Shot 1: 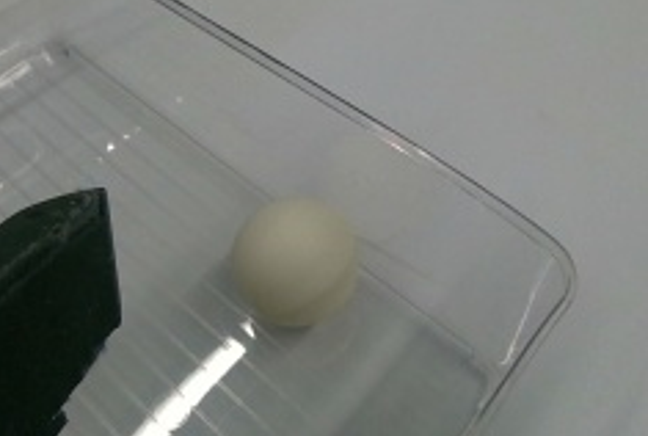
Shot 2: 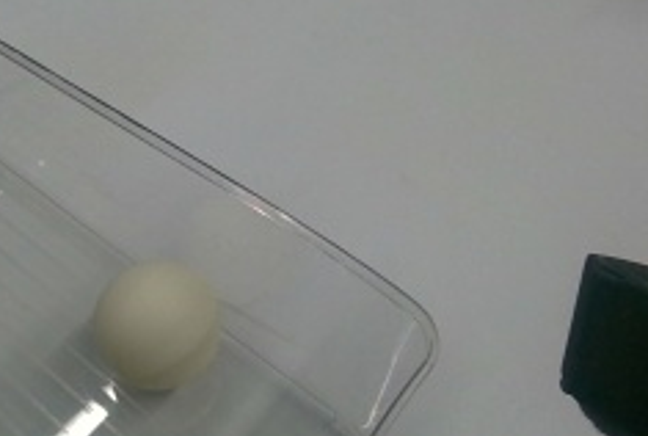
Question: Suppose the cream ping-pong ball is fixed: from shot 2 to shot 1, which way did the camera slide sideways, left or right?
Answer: Left.

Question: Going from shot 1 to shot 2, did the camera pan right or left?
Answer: Right.

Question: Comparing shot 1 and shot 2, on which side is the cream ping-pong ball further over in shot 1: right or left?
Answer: Right.

